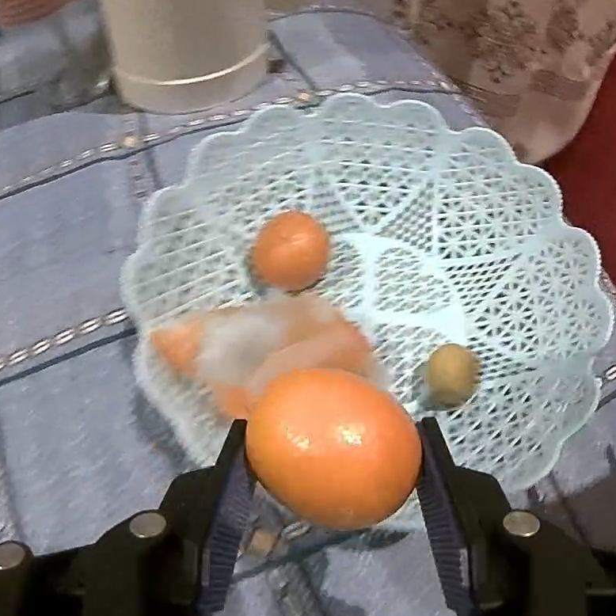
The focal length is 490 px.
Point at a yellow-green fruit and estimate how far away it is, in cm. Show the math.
Location: (450, 369)
Opposite edges: (452, 344), (452, 405)
Span in the image = 405 - 344 = 61 px
Physical span ~ 2.8 cm
Depth = focal length * physical span / span in the image = 490 * 2.8 / 61 = 22.5 cm
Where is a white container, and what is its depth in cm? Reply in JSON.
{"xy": [191, 47], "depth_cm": 28.1}
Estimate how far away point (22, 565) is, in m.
0.061
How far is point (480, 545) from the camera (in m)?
0.074
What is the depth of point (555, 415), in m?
0.190
